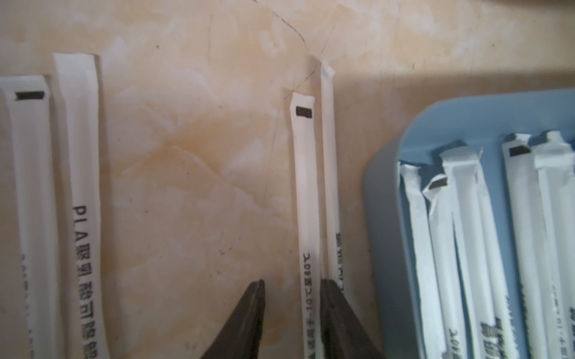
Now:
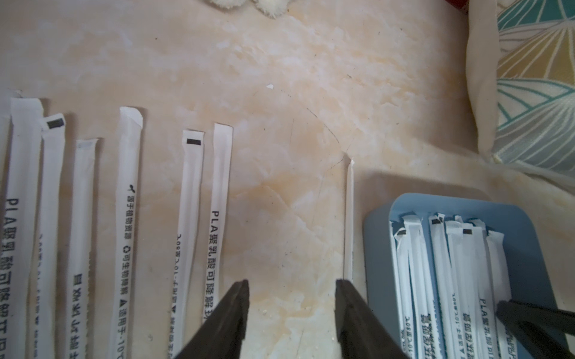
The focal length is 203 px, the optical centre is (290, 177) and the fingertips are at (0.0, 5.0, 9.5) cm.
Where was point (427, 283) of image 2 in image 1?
[494, 267]
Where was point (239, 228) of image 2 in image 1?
[134, 225]
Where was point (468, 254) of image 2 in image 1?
out of view
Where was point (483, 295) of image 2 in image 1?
out of view
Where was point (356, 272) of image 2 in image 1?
[349, 264]
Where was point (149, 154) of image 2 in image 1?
out of view
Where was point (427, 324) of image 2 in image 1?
[495, 339]
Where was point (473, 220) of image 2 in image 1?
out of view
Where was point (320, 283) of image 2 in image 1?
[289, 290]
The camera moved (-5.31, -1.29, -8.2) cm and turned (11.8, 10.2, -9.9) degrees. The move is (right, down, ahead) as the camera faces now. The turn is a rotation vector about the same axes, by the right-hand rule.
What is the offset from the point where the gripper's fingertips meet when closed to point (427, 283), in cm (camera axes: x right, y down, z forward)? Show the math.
Match in image 1: (494, 267)
Lens distortion: small
Corrected for the turn = (494, 267) rotated by (-11.8, -10.2, 9.9) degrees = (432, 336)
Parallax in y = 336 − 283 = 53 px
Pixels from centre = 336 − 177 = 159 px
Depth = (focal length × move down − pixels from centre × move ahead) ÷ parallax = (203 × (-1.29) − 159 × (-8.2)) ÷ 53 = (-261.87 − (-1303.8)) ÷ 53 = 1041.93 ÷ 53 = 19.7 cm
Right of the camera ≈ 13.4 cm
Down from the camera ≈ 9.6 cm
Offset = (right, down, depth) − fingertips = (13.4, 9.6, 19.7) − (0.0, 5.0, 9.5) = (13.4, 4.6, 10.2) cm
Between the fingers? no
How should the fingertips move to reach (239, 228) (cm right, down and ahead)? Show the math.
Match in image 1: (134, 225)
Lens distortion: small
Corrected for the turn = (134, 225) rotated by (-11.8, -10.2, 9.9) degrees = (40, 246)
Parallax in x = 40 − 239 = -199 px
Pixels from centre = 40 − 290 = -250 px
Depth = (focal length × move right − pixels from centre × move ahead) ÷ parallax = (203 × (-5.31) − (-250) × (-8.2)) ÷ (-199) = (-1077.93 − 2050) ÷ (-199) = -3127.93 ÷ (-199) = 15.7 cm
Right of the camera ≈ -4.0 cm
Down from the camera ≈ 3.7 cm
Offset = (right, down, depth) − fingertips = (-4.0, 3.7, 15.7) − (0.0, 5.0, 9.5) = (-4.0, -1.3, 6.2) cm
Between the fingers? no
